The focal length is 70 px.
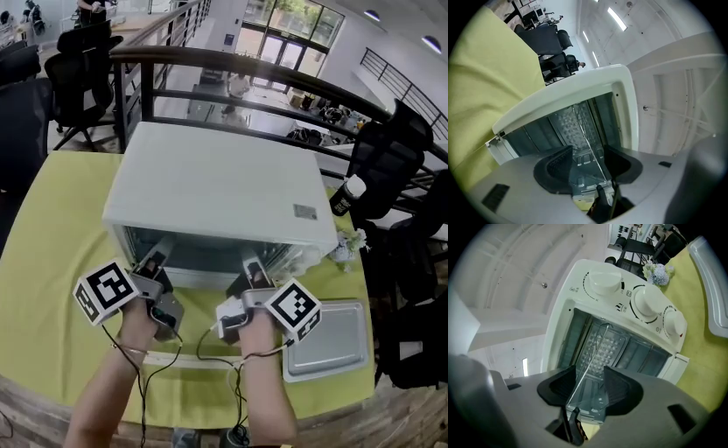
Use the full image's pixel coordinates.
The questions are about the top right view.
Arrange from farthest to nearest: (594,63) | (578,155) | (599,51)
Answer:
(594,63) → (599,51) → (578,155)

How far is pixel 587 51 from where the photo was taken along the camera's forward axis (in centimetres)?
370.6

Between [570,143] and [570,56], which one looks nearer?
[570,143]

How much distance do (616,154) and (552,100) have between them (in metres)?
0.085

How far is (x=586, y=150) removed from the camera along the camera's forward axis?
0.379 m

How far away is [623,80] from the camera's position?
64 millimetres

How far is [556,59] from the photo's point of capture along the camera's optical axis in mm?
876

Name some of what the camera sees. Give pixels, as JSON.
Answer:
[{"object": "wire rack", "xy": [587, 140]}]

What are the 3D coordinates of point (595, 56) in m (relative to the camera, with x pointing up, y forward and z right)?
(3.784, 3.673, 0.441)

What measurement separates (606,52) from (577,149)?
469.3 cm

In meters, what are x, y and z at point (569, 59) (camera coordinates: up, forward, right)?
(0.863, 0.885, -0.318)

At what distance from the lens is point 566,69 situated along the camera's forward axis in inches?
40.77

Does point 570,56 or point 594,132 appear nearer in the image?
point 594,132

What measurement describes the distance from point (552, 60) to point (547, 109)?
1.346 m

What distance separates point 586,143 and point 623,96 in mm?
360

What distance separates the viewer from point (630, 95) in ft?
0.230

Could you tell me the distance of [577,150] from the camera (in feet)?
1.218

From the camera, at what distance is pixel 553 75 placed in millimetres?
1119
